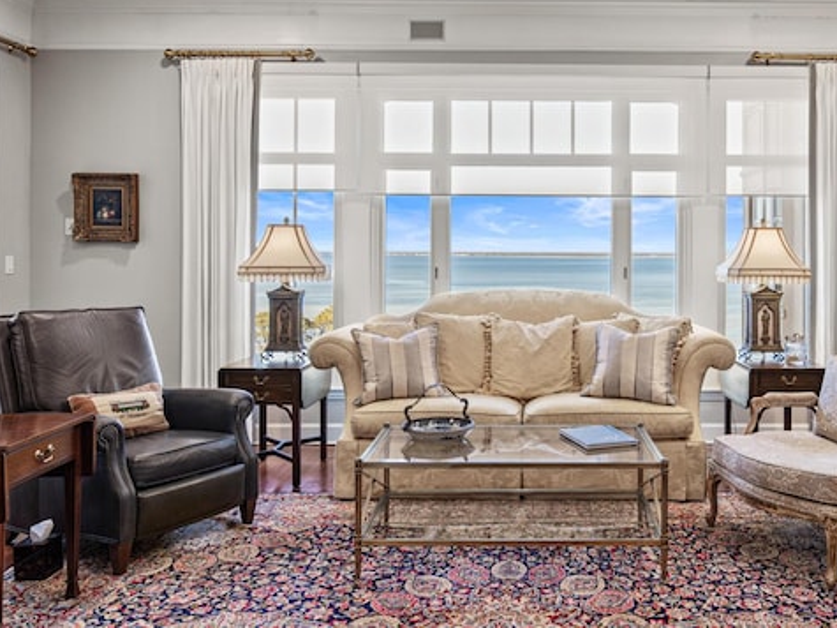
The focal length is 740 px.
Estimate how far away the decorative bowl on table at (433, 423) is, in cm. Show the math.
Edge pixels: (402, 424), (474, 424)
Physical size ≈ 29.2 cm
Apparent size = 474 − 402 = 72 px
Distance = focal length × physical size / apparent size = 740 × 29.2 / 72 = 300.1 cm
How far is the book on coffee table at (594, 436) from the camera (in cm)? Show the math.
Edge pixels: (563, 440), (633, 436)
Physical size ≈ 28.7 cm
Apparent size = √((633 − 563)² + (440 − 436)²) = 70 px
Distance = focal length × physical size / apparent size = 740 × 28.7 / 70 = 303.4 cm
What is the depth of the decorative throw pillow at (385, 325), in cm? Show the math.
Edge pixels: (362, 326), (416, 326)
Physical size ≈ 28.9 cm
Apparent size = 416 − 362 = 54 px
Distance = focal length × physical size / apparent size = 740 × 28.9 / 54 = 396.0 cm
